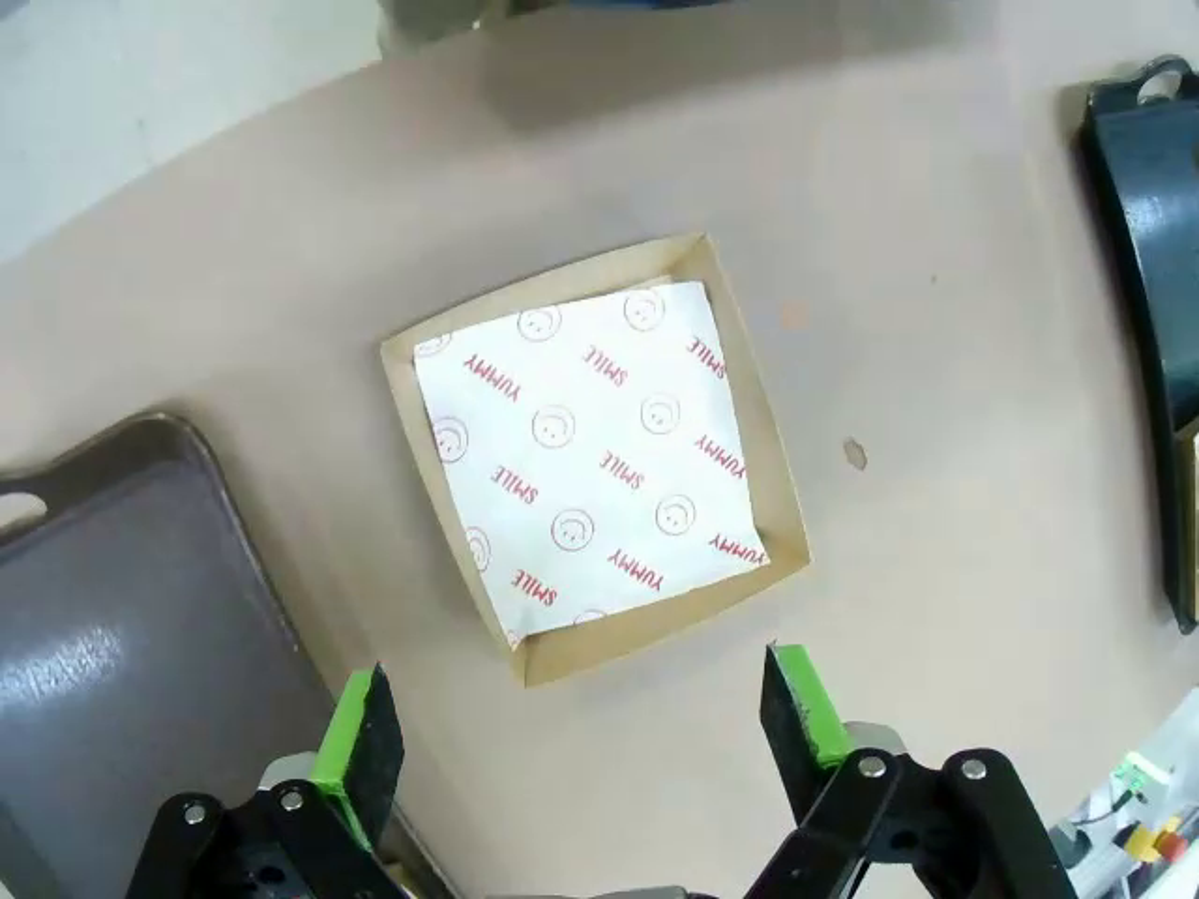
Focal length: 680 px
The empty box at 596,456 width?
13.5cm
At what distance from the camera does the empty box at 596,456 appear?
27.7cm
